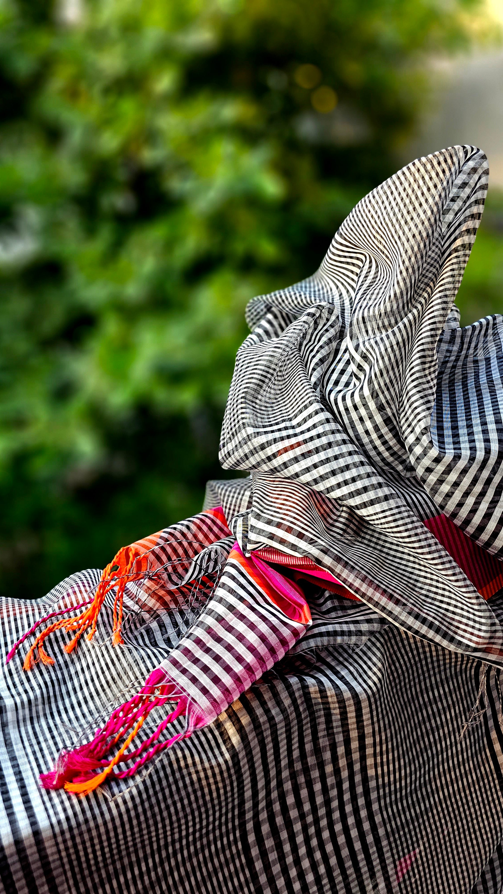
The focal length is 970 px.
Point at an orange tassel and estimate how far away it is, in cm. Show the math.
Location: (90, 614)
Edge pixels: (30, 670), (145, 551)
Size in the image = √((145 - 30)² + (670 - 551)²) = 165 px
Real size ≈ 8.7 cm
Depth = focal length · real size / size in the image = 970 · 8.7 / 165 = 51.1 cm
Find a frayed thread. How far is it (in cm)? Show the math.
Location: (114, 730)
Edge pixels: (44, 788), (183, 695)
Size in the image = √((183 - 44)² + (788 - 695)²) = 167 px
Real size ≈ 7.4 cm
Depth = focal length · real size / size in the image = 970 · 7.4 / 167 = 43.0 cm
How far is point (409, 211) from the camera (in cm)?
48.8
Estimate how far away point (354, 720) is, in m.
0.447
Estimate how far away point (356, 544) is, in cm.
46.3
